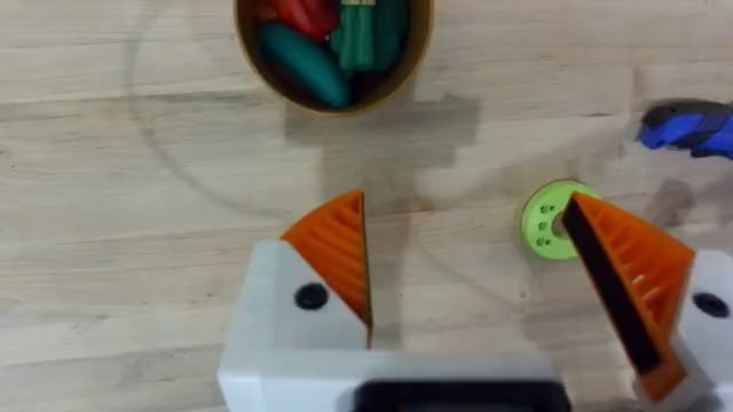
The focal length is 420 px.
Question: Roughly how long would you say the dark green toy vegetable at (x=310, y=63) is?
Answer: ~0.08 meters

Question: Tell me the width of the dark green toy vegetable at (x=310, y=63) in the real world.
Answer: ~0.03 meters

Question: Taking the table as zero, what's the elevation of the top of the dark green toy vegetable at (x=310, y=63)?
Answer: ~0.09 meters

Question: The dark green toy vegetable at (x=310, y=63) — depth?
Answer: ~0.31 meters

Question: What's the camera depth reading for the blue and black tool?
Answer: ~0.41 meters

